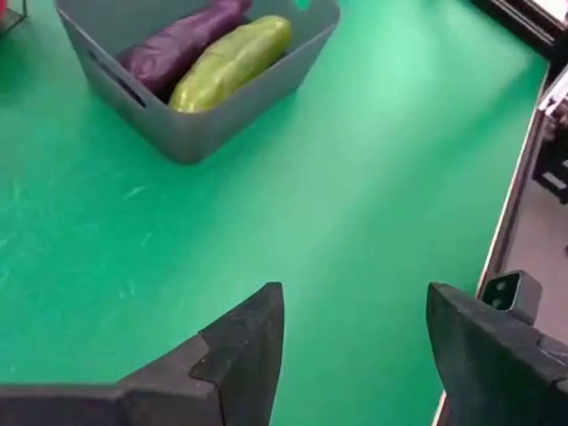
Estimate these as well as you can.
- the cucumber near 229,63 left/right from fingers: Left: 87 millimetres.
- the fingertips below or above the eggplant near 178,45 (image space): Below.
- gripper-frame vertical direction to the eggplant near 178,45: Up.
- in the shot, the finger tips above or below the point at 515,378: Above.
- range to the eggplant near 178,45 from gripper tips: 313 millimetres.
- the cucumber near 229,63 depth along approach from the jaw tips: 270 millimetres.
